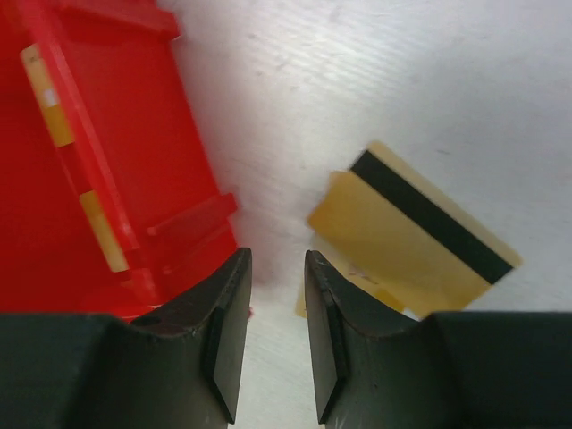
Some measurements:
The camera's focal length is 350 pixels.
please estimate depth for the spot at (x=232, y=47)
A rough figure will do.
165 mm
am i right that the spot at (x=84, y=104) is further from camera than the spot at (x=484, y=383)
yes
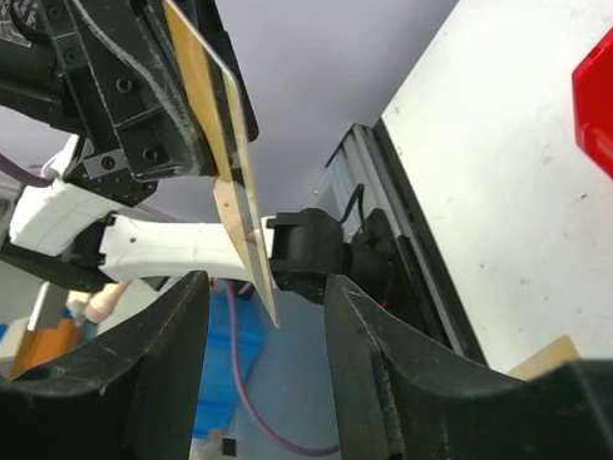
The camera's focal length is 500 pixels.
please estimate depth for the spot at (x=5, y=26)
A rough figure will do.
246 mm
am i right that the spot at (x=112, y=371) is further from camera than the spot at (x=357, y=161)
no
